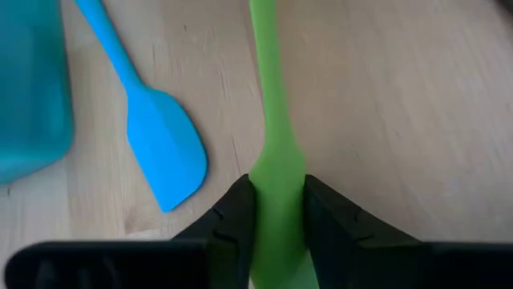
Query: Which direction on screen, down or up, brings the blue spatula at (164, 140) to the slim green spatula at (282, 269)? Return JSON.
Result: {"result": "down"}
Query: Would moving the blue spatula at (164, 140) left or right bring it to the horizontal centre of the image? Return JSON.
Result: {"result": "right"}
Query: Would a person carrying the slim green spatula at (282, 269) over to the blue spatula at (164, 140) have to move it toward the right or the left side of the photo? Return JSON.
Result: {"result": "left"}
